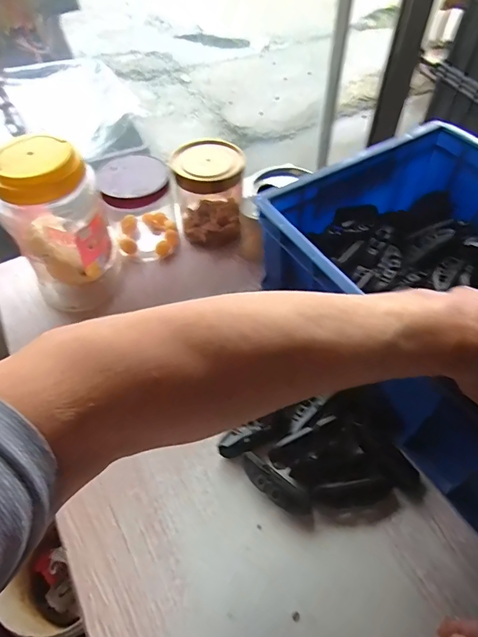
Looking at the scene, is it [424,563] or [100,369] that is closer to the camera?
[100,369]

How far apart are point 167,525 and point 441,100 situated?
2.126 m

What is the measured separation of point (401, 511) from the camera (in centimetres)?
34.7

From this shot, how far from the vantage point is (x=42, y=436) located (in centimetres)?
17.9

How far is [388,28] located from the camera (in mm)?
708

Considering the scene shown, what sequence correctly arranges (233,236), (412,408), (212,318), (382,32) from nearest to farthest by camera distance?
(212,318) → (412,408) → (233,236) → (382,32)

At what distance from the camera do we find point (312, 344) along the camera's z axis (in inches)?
8.83

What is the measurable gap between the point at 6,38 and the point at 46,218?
43.9 cm

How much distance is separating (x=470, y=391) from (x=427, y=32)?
2726 millimetres

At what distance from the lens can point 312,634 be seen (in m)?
0.298

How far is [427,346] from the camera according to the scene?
229mm

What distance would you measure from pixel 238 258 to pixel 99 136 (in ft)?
2.421

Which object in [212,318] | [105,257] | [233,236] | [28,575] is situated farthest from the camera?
[28,575]

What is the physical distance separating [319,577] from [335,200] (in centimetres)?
36.3

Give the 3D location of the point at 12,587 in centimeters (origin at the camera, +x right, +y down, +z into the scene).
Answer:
(-45.9, 54.4, 83.1)

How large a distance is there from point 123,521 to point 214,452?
0.094 metres

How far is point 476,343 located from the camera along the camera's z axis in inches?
9.10

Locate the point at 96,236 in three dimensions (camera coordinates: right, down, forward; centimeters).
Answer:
(-15.1, -8.7, 43.6)

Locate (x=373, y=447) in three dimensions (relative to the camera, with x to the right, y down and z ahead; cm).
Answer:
(12.1, 11.6, 37.0)

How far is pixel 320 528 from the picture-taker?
1.119 feet

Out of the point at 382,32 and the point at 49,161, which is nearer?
the point at 49,161

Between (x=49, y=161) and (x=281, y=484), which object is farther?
(x=49, y=161)

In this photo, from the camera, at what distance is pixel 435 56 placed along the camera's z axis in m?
2.344
